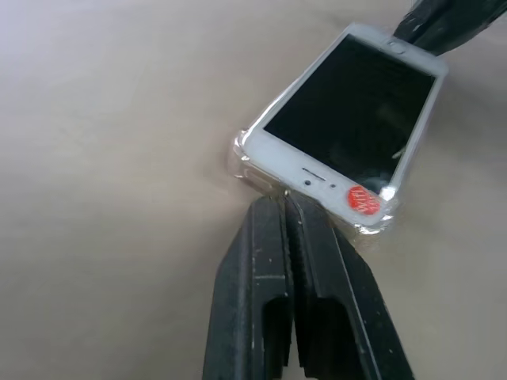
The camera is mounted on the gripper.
After exchanging the two side halves of this picture, would the right half contain the phone?
=> no
Would the phone have to move rightward in the picture to reach its centre?
=> no
